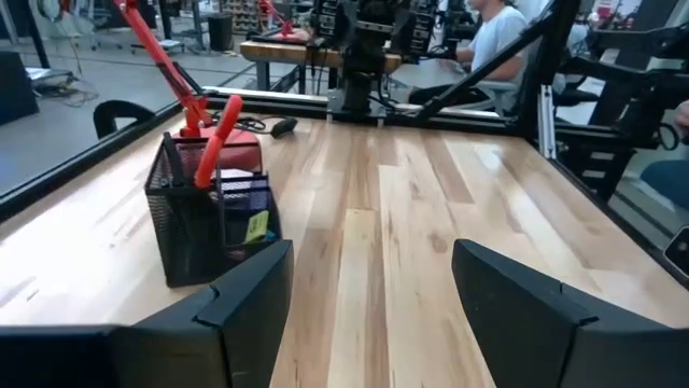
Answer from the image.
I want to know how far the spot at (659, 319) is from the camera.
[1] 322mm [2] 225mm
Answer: [1]
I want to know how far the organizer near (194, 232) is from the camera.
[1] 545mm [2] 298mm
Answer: [2]
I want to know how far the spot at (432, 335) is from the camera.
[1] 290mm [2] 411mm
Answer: [1]
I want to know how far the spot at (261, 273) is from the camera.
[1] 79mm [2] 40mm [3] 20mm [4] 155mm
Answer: [1]
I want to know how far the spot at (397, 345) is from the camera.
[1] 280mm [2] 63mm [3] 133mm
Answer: [1]
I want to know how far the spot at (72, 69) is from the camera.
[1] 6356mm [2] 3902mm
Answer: [2]
